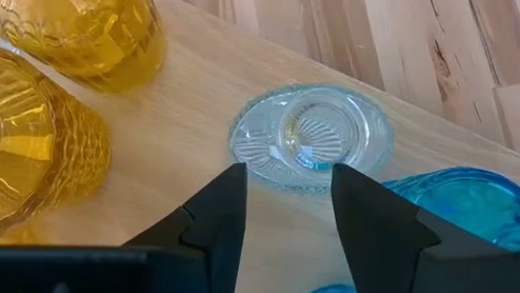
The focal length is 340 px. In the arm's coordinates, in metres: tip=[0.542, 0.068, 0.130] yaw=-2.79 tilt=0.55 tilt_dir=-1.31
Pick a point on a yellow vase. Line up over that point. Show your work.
Yellow vase: at (16, 143)
Going straight down, the gripper lands at: (286, 180)
Gap right in the picture ≈ -0.090 m
Gap up in the picture ≈ 0.012 m
Picture right, in the arm's axes = (cos(yaw), sin(yaw)) = (cos(-2.79), sin(-2.79)) = (-0.939, -0.344)
Picture up, in the arm's axes = (-sin(yaw), cos(yaw)) = (0.344, -0.939)
Move = gap right × picture right + gap up × picture up = -0.090 × (-0.939, -0.344) + 0.012 × (0.344, -0.939) = (0.089, 0.020) m
Goal = tip + move = (0.542, 0.068) + (0.089, 0.020) = (0.631, 0.088) m
Distance to move = √(0.089² + 0.020²) = 0.091 m
Lined up to begin with (within 0.02 m)? 0.091 ≥ 0.02, so no
